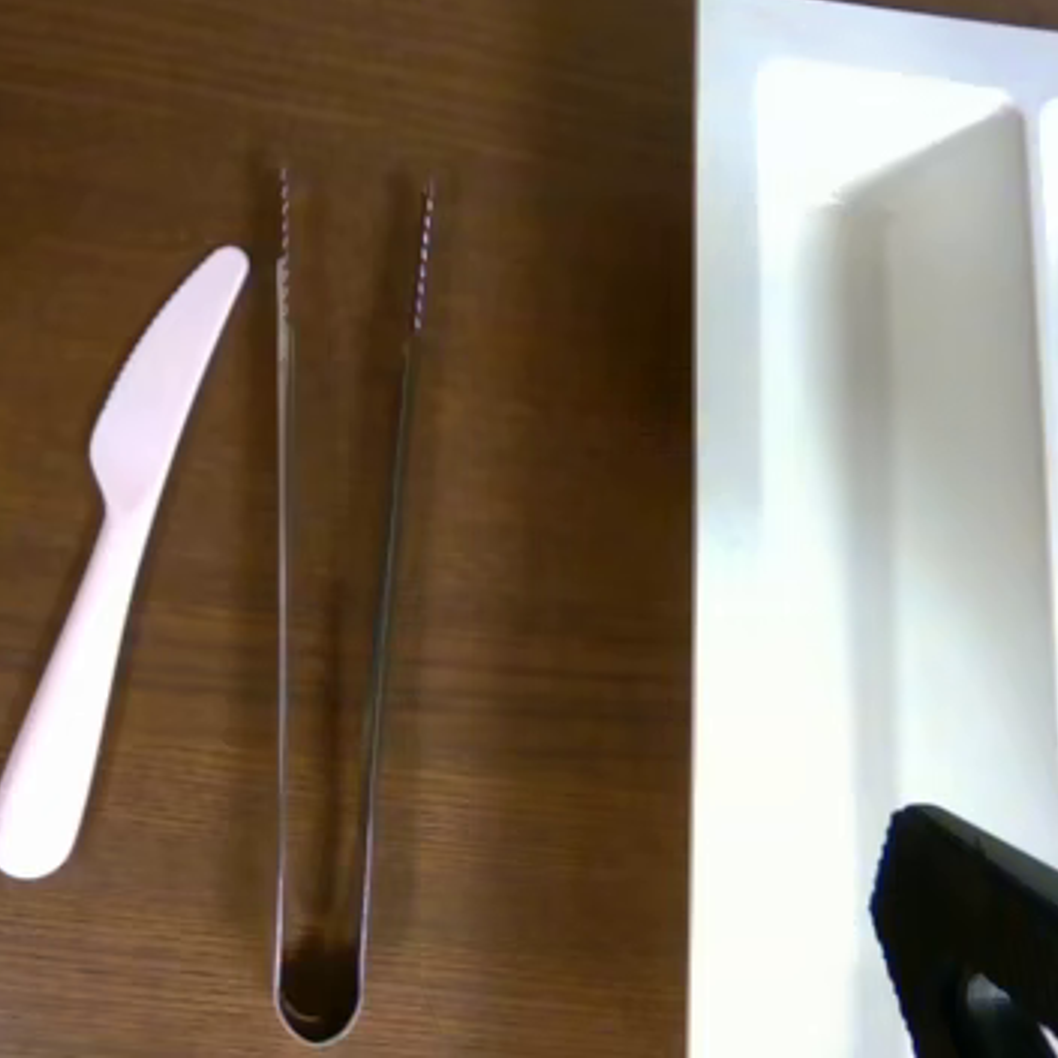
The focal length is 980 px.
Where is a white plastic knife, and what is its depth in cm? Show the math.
Location: (37, 816)
Edges: (12, 875), (194, 271)
Size in pixels = √((194 - 12)² + (875 - 271)²) = 631 px
True size ≈ 16.4 cm
Depth = focal length · true size / size in pixels = 980 · 16.4 / 631 = 25.5 cm
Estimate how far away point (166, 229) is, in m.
0.275
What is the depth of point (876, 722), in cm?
27.2
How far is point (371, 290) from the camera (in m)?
0.279
